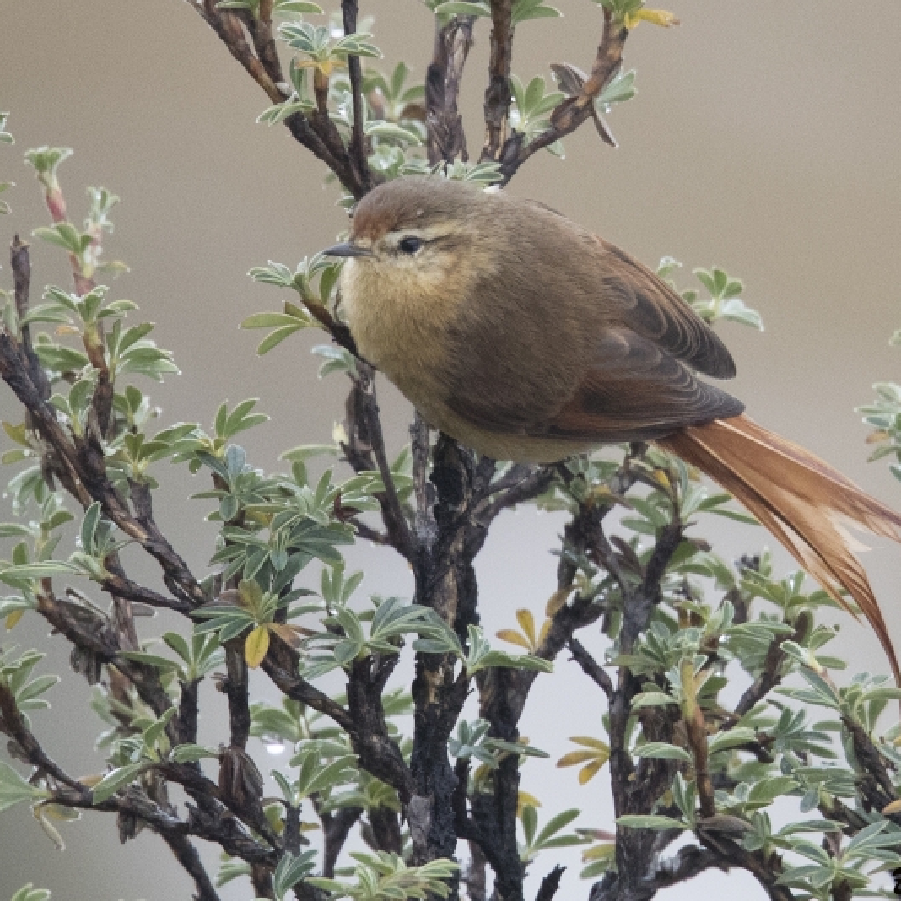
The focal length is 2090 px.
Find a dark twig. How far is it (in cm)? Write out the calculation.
Position in the image: (572, 103)
Endpoints: (503, 183), (626, 29)
Size in the image = √((626 - 503)² + (183 - 29)²) = 197 px
Actual size ≈ 3.6 cm
Distance from the camera = focal length × actual size / size in the image = 2090 × 3.6 / 197 = 38.2 cm
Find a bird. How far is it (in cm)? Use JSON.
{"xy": [582, 363], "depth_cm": 42.6}
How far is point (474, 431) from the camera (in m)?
0.404
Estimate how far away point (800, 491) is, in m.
0.410
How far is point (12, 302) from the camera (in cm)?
34.3
